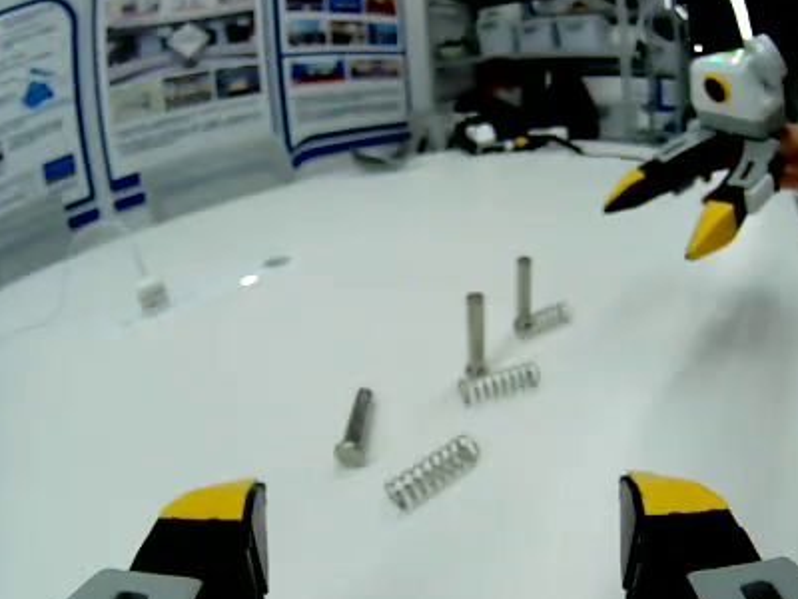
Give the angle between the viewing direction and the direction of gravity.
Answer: 64 degrees
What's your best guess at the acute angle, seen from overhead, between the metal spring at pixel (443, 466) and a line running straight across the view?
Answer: 37 degrees
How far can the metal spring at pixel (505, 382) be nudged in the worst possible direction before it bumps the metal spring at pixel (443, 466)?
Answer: 4.0 centimetres
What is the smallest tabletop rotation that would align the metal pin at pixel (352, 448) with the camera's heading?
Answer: 21 degrees
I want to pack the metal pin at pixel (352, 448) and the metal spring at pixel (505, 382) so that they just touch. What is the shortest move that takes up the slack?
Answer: 5.5 centimetres
